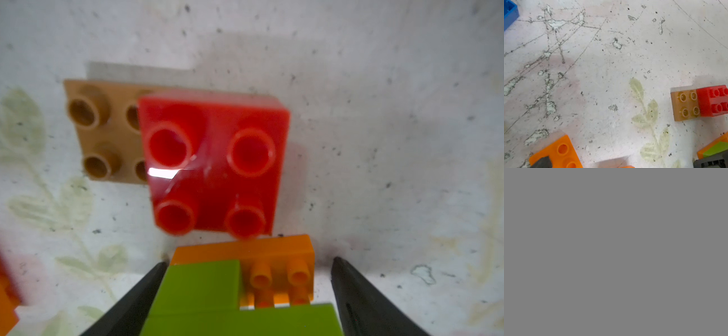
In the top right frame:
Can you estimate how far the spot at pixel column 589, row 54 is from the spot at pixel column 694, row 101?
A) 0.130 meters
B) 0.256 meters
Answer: A) 0.130 meters
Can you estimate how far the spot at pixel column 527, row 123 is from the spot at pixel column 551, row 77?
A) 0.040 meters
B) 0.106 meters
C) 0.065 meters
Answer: A) 0.040 meters
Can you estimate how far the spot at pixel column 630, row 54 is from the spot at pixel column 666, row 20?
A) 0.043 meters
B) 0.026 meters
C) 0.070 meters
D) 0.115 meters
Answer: C) 0.070 meters
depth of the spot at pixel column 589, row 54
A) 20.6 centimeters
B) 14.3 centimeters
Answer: A) 20.6 centimeters
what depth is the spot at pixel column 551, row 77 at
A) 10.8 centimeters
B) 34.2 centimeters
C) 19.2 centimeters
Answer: C) 19.2 centimeters
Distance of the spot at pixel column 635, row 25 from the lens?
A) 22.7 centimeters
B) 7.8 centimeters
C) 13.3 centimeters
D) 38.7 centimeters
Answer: A) 22.7 centimeters
